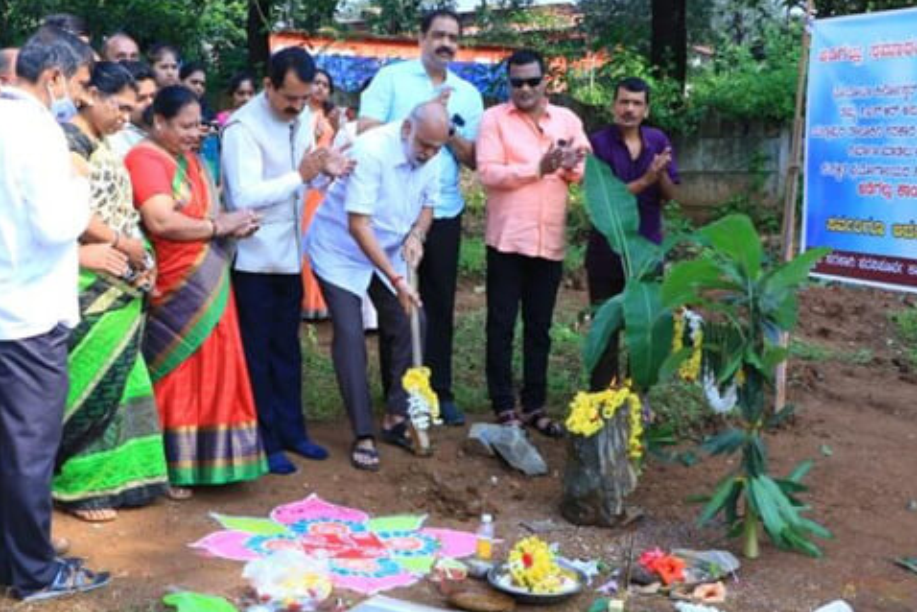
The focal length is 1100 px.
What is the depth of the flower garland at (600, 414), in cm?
460.9
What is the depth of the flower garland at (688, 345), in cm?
446.1
